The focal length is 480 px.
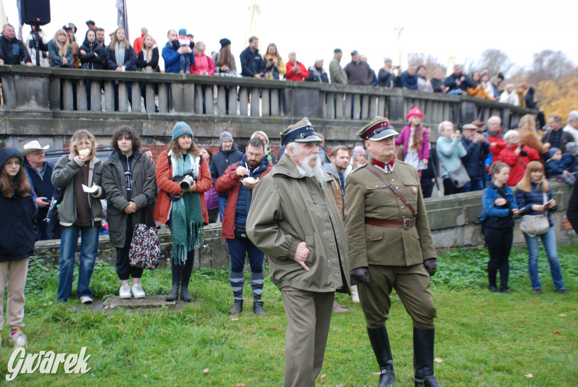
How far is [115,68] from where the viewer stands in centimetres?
1033

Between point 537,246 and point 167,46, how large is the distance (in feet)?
27.4

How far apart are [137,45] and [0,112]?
11.6 ft

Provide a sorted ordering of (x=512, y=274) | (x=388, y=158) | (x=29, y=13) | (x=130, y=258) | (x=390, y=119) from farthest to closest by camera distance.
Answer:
(x=390, y=119), (x=29, y=13), (x=512, y=274), (x=130, y=258), (x=388, y=158)

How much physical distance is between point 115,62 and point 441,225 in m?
7.63

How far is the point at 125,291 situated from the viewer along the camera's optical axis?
596 centimetres

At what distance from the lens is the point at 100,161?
6.25m

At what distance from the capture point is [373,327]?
421 centimetres

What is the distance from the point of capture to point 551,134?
34.2 ft

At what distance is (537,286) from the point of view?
7172 mm

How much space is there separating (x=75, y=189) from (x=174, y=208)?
49.1 inches

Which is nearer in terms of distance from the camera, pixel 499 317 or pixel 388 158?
pixel 388 158

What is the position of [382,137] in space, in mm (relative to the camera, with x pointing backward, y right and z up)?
(-4129, 800, 478)

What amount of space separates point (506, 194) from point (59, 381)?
6156mm

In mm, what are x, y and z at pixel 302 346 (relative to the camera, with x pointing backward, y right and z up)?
(-3344, 96, -1061)

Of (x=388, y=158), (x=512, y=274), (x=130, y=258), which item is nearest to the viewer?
(x=388, y=158)

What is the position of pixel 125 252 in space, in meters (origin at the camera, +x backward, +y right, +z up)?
(-5.95, -2.02, -0.72)

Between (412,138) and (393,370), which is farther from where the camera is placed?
(412,138)

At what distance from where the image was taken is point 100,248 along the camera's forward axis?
23.0ft

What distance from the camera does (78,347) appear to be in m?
4.66

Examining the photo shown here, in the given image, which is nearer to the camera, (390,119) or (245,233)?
(245,233)

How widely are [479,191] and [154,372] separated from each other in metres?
7.03

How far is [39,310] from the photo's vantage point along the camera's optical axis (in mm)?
5512
